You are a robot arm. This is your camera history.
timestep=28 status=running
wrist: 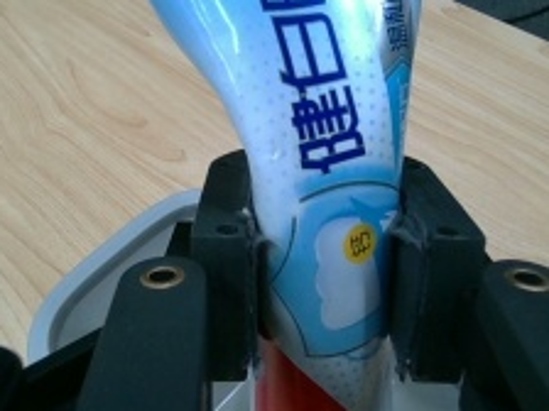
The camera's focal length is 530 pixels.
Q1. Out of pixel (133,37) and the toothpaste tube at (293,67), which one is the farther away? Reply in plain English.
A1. Pixel (133,37), it's more distant.

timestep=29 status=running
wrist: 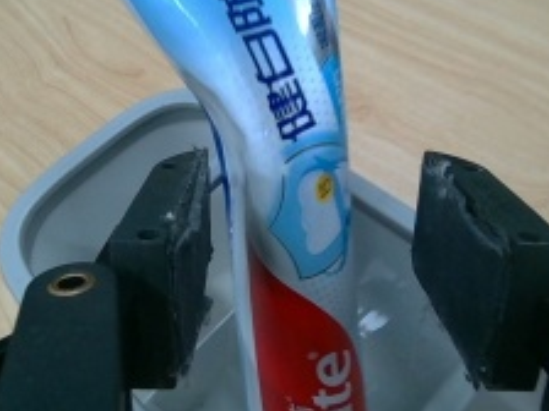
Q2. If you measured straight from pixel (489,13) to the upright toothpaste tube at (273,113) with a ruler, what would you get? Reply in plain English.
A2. roughly 11.3 inches

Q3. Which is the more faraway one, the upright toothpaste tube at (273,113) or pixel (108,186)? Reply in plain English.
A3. Pixel (108,186) is further.

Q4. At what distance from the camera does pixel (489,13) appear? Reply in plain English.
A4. Estimated at 12.9 inches.

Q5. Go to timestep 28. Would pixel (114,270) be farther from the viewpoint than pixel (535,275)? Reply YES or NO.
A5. YES

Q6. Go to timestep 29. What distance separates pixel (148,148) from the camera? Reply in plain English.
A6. The camera is 6.3 inches from pixel (148,148).

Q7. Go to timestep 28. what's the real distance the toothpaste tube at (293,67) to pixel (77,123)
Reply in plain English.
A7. Estimated: 11.8 inches.

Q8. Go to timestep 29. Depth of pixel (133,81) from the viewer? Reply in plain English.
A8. Roughly 12.9 inches.

